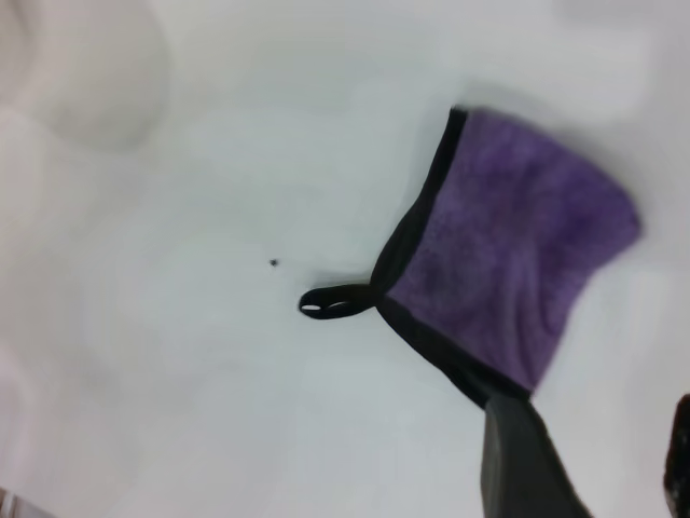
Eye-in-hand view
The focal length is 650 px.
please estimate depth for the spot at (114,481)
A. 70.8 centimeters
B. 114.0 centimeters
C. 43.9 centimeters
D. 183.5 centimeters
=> C
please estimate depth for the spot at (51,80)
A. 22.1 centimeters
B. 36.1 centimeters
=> B
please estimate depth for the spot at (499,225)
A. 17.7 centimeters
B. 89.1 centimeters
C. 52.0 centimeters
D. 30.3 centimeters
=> D
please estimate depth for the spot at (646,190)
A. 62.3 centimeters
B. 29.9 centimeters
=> B
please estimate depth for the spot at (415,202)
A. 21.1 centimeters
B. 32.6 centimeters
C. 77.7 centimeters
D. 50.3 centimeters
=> B
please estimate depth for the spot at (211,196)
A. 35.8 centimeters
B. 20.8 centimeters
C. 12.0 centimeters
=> A
